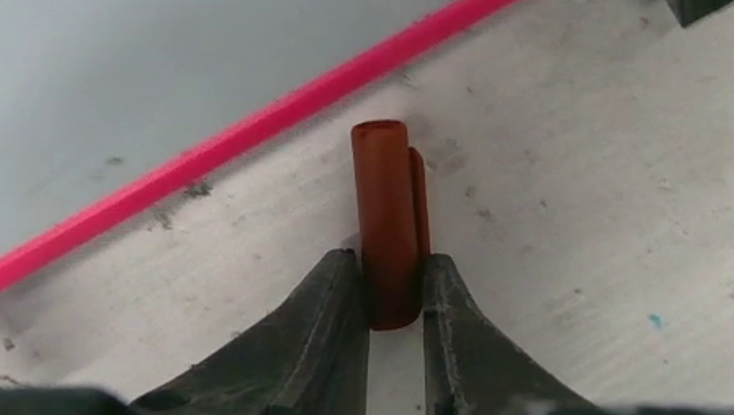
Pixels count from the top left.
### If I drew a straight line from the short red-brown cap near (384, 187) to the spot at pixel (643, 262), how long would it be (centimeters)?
6.0

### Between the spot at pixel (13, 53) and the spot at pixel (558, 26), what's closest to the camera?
spot at pixel (13, 53)

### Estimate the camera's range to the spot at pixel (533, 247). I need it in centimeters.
15.0

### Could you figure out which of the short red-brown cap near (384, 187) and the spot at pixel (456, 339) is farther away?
short red-brown cap near (384, 187)

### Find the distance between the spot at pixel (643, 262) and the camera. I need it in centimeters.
15.0

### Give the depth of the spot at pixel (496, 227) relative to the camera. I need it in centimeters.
14.9

